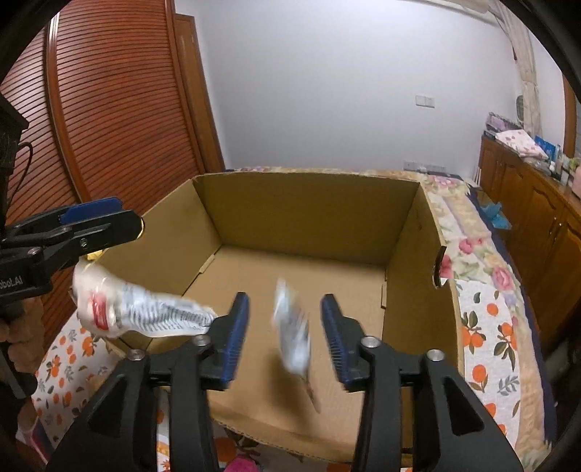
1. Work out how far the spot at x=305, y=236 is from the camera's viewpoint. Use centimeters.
29.6 centimeters.
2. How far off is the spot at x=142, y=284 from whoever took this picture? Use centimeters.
23.2 centimeters.
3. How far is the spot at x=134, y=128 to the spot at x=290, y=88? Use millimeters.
1383 millimeters.
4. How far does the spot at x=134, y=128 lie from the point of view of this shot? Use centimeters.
71.1 centimeters.
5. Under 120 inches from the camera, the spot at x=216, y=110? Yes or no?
Yes.
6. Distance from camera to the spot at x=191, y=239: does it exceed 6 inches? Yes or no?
Yes.
